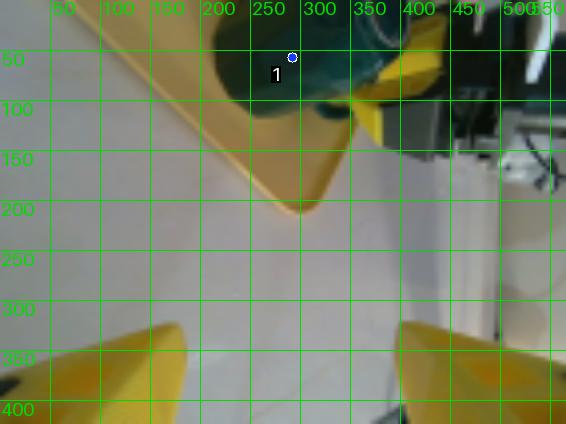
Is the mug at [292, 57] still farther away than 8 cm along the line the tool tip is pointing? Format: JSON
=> {"value": true}
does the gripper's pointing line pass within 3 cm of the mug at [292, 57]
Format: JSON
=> {"value": false}
